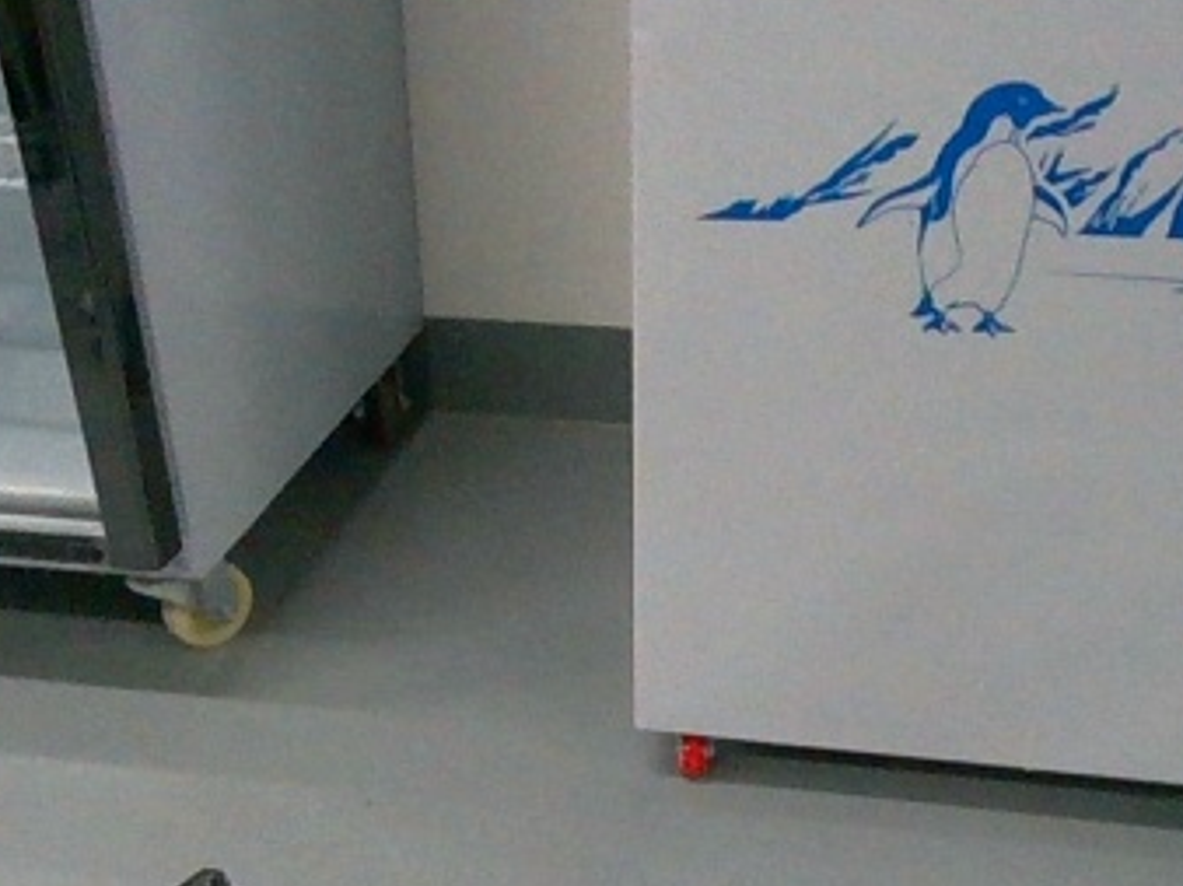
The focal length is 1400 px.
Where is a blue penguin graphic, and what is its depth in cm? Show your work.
Pixel: (981, 197)
Opposite edges: (911, 314), (1042, 91)
Apparent span = sqrt((1042 - 911)^2 + (314 - 91)^2) = 259 px
Physical span: about 12.4 cm
Distance = focal length * physical span / apparent span = 1400 * 12.4 / 259 = 67.0 cm
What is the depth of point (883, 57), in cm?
66.8
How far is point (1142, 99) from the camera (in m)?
0.656
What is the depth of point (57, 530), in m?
0.927
